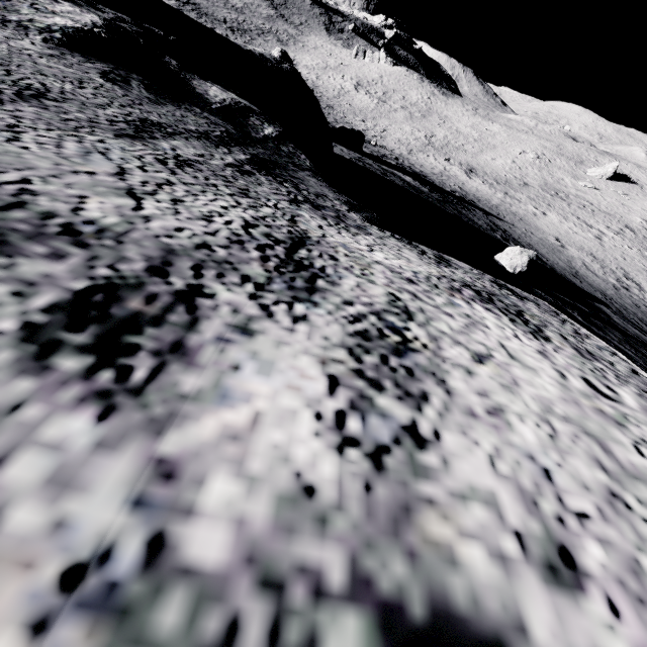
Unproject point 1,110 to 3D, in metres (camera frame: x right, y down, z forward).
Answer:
(-1.02, -0.67, 1.02)

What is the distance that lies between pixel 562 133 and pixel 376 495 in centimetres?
9703

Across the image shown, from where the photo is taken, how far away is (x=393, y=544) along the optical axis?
0.34 m

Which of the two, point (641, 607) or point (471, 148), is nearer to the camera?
point (641, 607)

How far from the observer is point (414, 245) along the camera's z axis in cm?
164

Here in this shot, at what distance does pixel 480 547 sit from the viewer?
0.37 meters

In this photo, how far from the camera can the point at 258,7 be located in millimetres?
74750

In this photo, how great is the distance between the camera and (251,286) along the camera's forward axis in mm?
709

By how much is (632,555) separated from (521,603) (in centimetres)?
22

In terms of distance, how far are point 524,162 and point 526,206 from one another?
2077 centimetres

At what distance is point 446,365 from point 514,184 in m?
44.6

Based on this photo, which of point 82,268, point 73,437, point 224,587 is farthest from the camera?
point 82,268

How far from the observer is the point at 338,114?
1596 inches

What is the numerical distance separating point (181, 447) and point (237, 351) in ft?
0.62

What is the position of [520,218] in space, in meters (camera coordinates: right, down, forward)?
(15.17, -8.07, 24.95)

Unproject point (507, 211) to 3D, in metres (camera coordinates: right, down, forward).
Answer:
(14.47, -8.76, 25.38)

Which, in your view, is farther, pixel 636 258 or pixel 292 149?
pixel 636 258

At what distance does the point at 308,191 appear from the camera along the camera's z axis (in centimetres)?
180

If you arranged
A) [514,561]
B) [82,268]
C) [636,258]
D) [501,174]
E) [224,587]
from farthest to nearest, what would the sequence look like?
[501,174] > [636,258] > [82,268] > [514,561] > [224,587]

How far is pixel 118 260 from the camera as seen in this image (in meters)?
0.60

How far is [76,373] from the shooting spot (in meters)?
0.40

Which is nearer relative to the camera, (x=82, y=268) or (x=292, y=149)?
(x=82, y=268)

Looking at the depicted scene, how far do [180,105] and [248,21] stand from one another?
8945 centimetres
